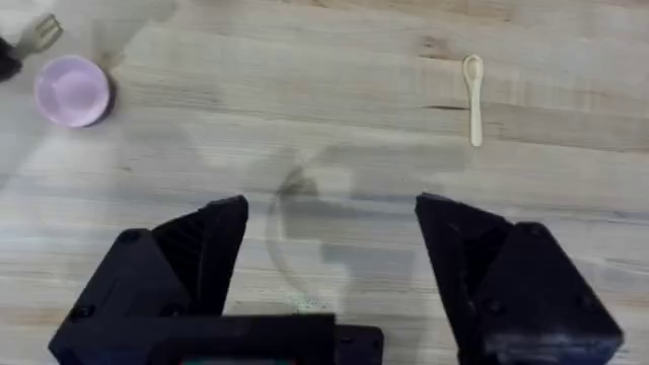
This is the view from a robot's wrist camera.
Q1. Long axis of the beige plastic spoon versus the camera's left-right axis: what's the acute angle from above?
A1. 90°

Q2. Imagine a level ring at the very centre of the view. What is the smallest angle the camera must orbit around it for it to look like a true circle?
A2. 5°

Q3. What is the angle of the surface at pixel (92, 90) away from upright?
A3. 82°

